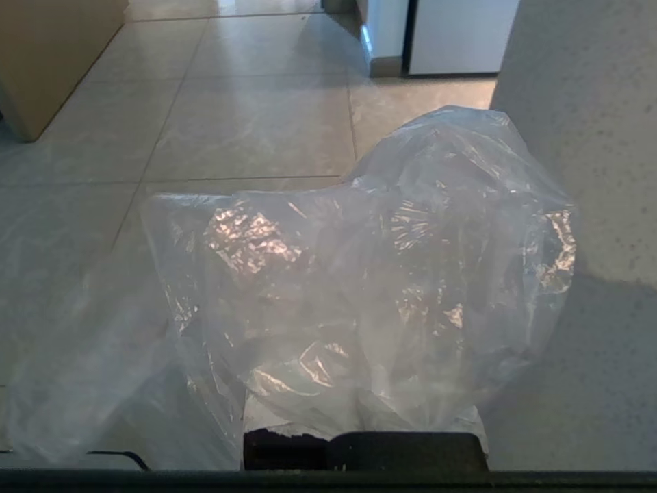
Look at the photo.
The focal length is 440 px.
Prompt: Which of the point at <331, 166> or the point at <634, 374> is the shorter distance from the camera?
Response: the point at <634, 374>

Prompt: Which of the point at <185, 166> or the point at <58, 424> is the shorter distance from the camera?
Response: the point at <58, 424>

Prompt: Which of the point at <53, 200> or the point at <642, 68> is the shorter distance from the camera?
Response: the point at <642, 68>

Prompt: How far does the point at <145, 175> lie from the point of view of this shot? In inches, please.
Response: 48.3 inches

